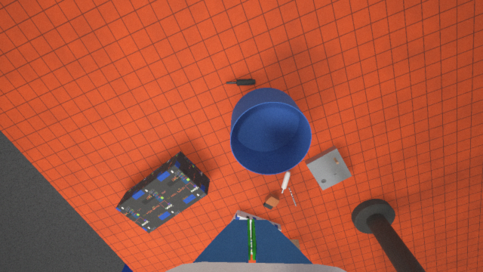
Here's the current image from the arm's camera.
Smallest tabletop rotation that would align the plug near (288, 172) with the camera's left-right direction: 80 deg
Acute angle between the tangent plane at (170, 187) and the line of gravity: 90 deg
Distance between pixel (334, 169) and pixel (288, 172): 9.3 centimeters
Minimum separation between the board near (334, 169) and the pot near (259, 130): 5.8 centimeters
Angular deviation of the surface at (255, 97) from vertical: 0 deg
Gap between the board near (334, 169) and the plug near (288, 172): 3.6 centimeters
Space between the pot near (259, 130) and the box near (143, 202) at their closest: 10.3 centimeters
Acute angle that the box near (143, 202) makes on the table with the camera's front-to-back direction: 54 deg
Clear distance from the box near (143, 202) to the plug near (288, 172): 15.2 centimeters
